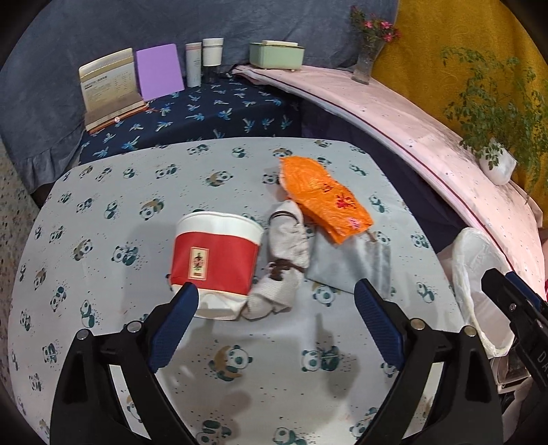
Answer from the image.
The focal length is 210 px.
**Question:** How far off is the grey face mask at (x=349, y=263) from the beige drawstring pouch at (x=286, y=263)?
**Answer:** 3.2 in

**Question:** How far off is the orange plastic bag at (x=322, y=195) from the spot at pixel (x=300, y=218)?
**Answer:** 1.6 in

**Question:** How far off is the panda-print tabletop at (x=102, y=212) from the spot at pixel (x=334, y=226)?
**Answer:** 12.0 in

**Question:** How far off is the spot at pixel (x=395, y=175) from the spot at pixel (x=364, y=338)?
**Answer:** 20.3 in

